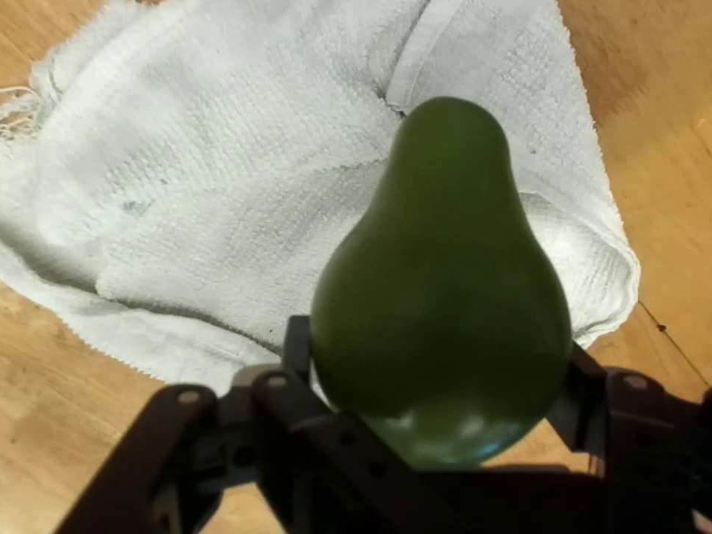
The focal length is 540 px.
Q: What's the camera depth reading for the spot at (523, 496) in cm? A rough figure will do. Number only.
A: 9
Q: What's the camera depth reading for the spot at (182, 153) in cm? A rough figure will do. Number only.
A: 27
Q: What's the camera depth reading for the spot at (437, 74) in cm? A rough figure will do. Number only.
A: 27
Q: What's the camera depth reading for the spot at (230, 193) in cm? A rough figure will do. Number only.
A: 30
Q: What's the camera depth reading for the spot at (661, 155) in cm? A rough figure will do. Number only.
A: 32
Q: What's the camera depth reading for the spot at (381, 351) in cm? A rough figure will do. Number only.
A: 12
